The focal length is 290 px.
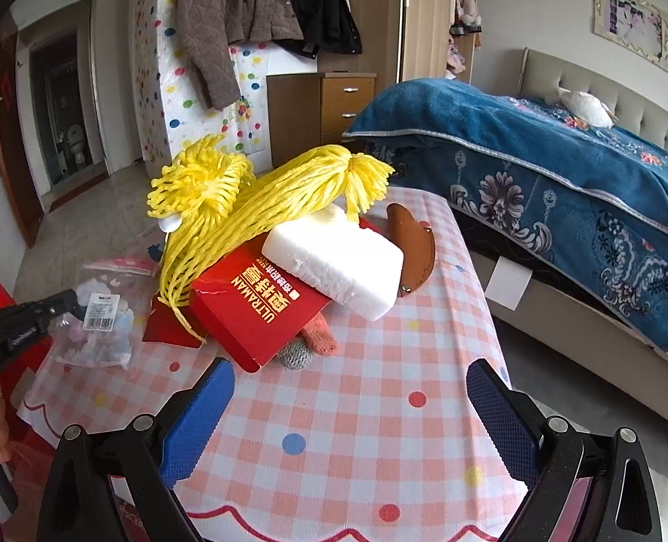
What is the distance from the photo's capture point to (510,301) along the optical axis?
0.54 m

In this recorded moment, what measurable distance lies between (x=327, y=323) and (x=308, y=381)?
57 mm

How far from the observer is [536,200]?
40.7 cm

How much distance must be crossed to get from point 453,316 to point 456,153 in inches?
14.70

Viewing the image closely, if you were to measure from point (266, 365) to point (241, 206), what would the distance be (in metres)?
0.12

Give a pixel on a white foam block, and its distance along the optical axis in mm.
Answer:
(336, 262), 203 mm

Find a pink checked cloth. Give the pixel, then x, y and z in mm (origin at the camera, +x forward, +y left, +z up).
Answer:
(345, 432), at (166, -6, -103)

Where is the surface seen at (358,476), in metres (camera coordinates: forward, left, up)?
(0.143, -0.013, -0.122)

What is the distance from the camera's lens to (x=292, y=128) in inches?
56.44

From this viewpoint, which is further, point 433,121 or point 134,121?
point 134,121

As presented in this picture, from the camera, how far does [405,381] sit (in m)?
0.20

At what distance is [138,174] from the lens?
195.3 cm

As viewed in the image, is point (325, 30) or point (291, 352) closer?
point (291, 352)

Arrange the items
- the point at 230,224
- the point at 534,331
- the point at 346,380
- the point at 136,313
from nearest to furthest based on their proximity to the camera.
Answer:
the point at 230,224, the point at 346,380, the point at 136,313, the point at 534,331

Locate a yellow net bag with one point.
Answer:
(232, 210)

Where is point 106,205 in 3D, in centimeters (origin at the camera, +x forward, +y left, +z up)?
(154.0, 158.9, 46.5)

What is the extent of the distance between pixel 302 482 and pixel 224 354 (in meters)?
0.12

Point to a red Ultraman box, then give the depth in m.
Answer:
(255, 309), 0.201 m

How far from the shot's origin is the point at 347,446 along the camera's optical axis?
0.16 meters

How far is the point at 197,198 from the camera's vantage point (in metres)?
0.16

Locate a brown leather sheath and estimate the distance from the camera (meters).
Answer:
(414,252), 0.300 meters

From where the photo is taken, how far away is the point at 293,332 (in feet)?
0.66
